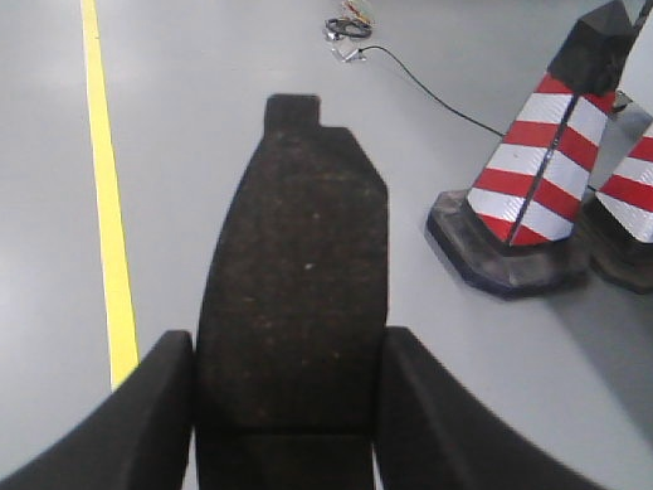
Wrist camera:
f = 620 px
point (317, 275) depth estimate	11.1 cm.
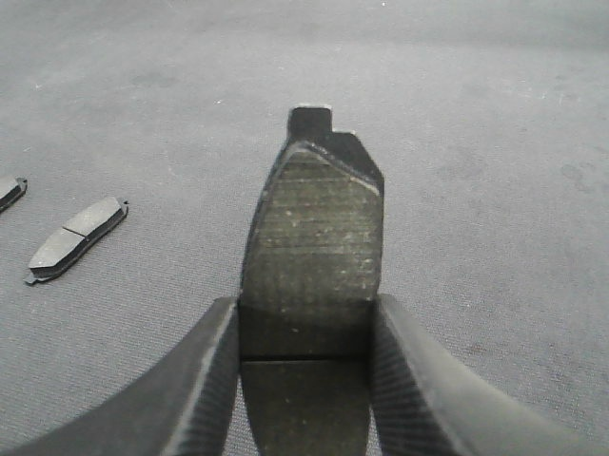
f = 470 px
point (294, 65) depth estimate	69.5 cm.
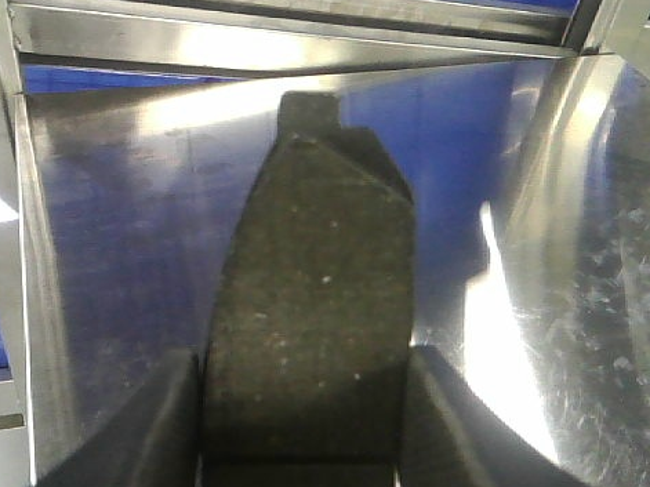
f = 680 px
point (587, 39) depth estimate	73.8 cm.
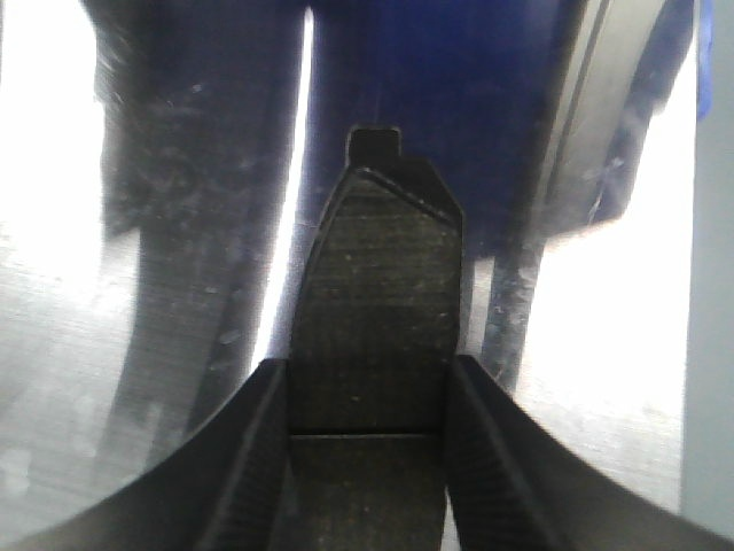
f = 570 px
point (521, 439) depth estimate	8.6 cm.
